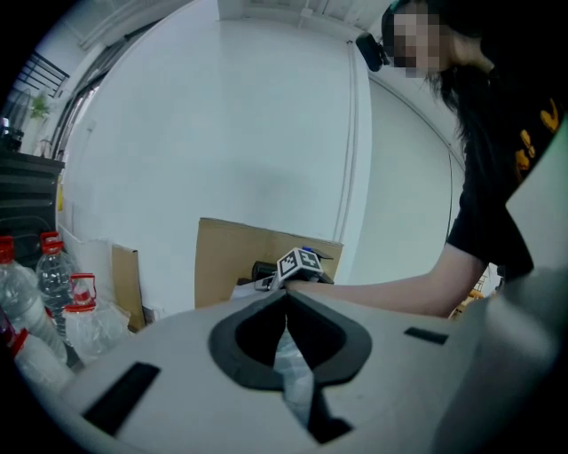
<question>Is pixel (193, 211) less than 0.24 metres out from the lens? Write 1 for yes and 0 for no.</question>
<answer>0</answer>
<question>Not the pixel distance, the real one: how far is pixel (209, 264) from pixel (218, 249)?</question>
<answer>0.079 metres</answer>
<question>Straight-line distance, pixel (251, 187) to pixel (281, 141)?</question>
<answer>About 0.241 metres.</answer>
<question>Along the viewing direction, how far away is pixel (251, 187)?</question>
<answer>Its depth is about 0.516 metres.</answer>
<question>Depth reading at pixel (209, 264)?</question>
<answer>0.497 metres.</answer>
<question>How far back from the lens is pixel (281, 141)?</question>
<answer>Depth: 0.518 metres.</answer>
